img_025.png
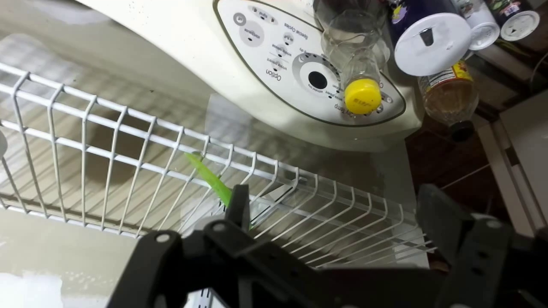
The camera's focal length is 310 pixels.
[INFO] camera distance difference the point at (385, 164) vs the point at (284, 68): 51 cm
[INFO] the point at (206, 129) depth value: 71 cm
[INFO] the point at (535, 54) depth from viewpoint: 148 cm
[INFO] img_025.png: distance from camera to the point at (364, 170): 91 cm
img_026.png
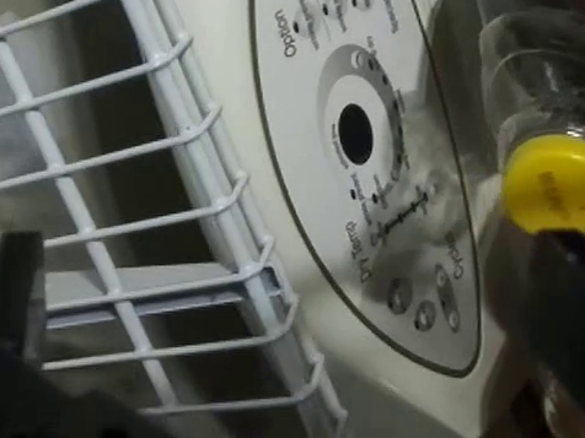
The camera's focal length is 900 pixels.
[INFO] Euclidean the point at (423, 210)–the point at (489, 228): 7 cm
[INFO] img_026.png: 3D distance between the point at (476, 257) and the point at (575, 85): 23 cm
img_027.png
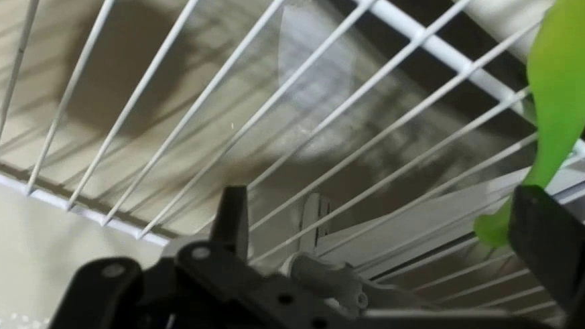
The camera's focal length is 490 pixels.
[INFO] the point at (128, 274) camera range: 11 cm
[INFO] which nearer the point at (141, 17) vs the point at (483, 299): The point at (483, 299)
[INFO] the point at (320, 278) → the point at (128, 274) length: 22 cm
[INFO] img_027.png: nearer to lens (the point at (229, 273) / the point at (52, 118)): The point at (229, 273)
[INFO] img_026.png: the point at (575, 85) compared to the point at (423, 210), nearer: The point at (575, 85)
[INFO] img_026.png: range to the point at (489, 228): 59 cm
